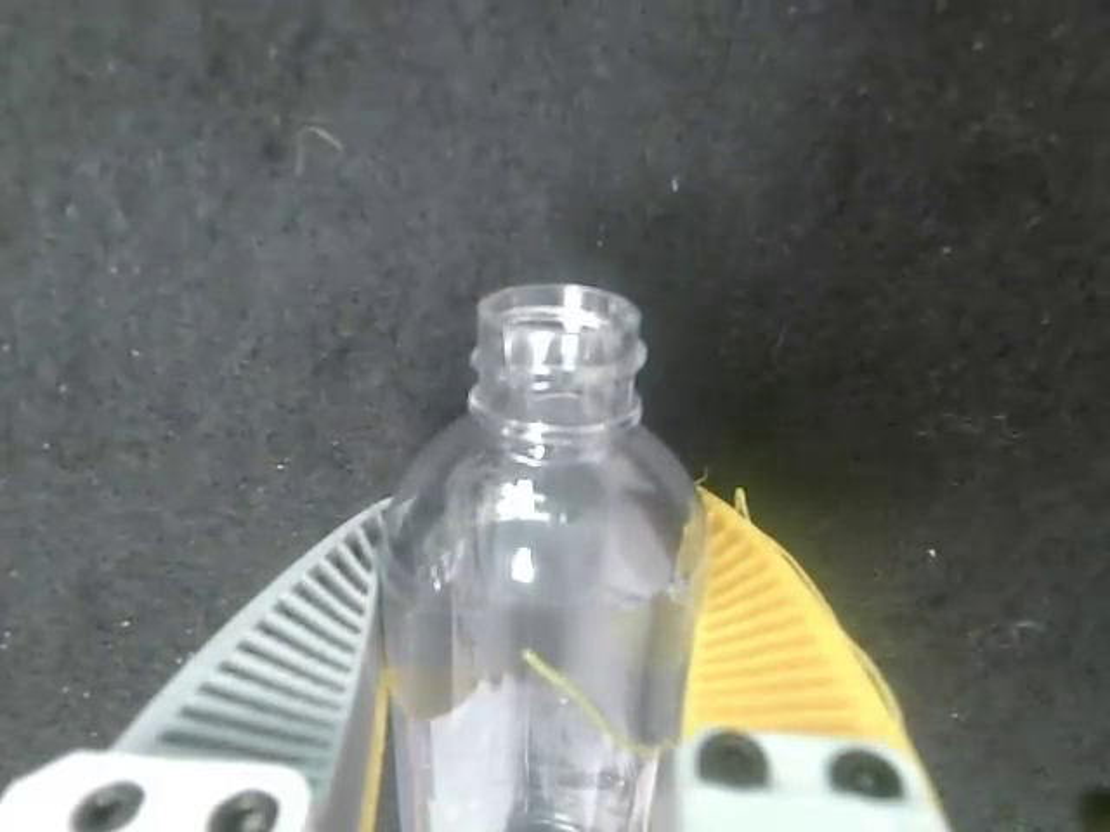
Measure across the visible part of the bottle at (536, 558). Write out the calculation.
True size ≈ 4.3 cm
Edges: (384, 558), (703, 558)
Apparent size = 703 - 384 = 319 px
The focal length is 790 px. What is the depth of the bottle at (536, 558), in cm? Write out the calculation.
Distance from the camera = focal length × true size / apparent size = 790 × 4.3 / 319 = 10.6 cm
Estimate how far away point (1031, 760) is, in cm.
14.5
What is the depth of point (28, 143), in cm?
10.8
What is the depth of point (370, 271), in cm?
11.3
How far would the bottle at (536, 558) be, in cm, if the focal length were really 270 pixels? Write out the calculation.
Distance from the camera = focal length × true size / apparent size = 270 × 4.3 / 319 = 3.6 cm
